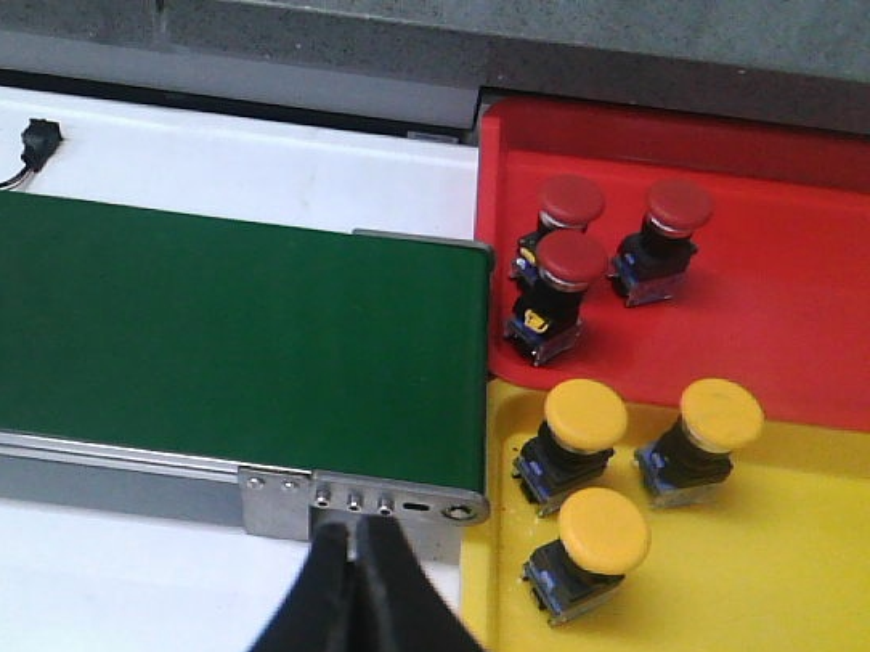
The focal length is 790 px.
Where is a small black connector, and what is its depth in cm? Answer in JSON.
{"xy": [40, 137], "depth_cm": 56.0}
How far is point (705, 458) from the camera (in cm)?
38.1
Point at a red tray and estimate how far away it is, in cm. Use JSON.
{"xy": [768, 313], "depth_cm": 50.5}
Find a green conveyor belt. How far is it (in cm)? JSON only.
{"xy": [8, 312], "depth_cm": 39.4}
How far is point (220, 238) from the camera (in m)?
0.431
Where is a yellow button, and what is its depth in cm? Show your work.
Position in the image: (604, 530)
Opposite edges: (559, 530), (649, 530)
Size in the image = 649 - 559 = 90 px
Real size ~ 3.7 cm
Depth = focal length * real size / size in the image = 790 * 3.7 / 90 = 32.5 cm
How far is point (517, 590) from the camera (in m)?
0.395
